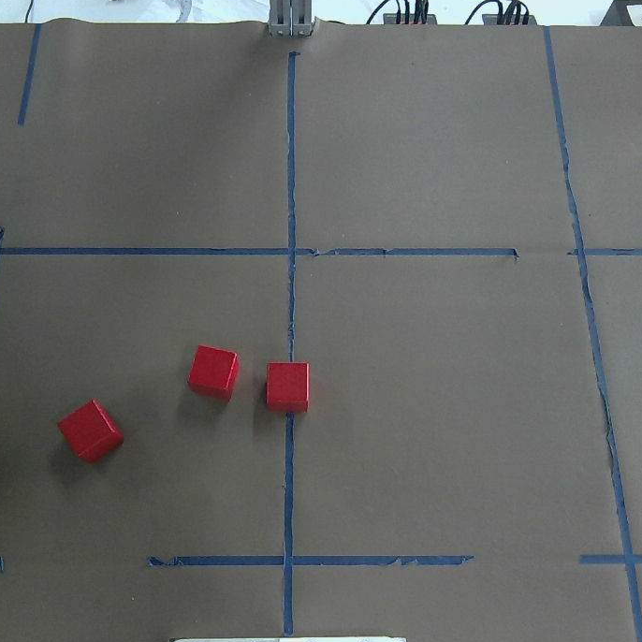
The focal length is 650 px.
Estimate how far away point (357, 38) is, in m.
1.03
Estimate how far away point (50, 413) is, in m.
0.81
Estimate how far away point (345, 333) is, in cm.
85.4
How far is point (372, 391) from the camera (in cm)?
82.6
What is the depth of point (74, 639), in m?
0.73
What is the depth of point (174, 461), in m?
0.80
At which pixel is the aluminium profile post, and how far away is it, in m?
(290, 15), 0.992 m
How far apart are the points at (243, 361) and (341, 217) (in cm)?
24.8
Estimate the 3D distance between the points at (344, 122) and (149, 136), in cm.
29.1
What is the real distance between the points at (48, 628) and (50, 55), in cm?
80.7
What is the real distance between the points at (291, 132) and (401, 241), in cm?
24.1
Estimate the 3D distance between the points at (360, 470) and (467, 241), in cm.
34.9
